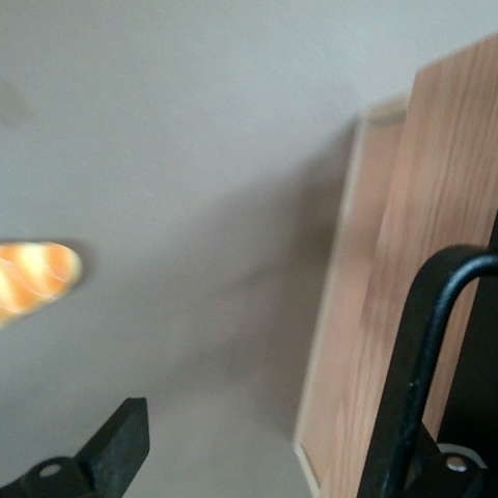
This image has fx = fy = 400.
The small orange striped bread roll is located 23.1 centimeters from the end effector's fingertips.
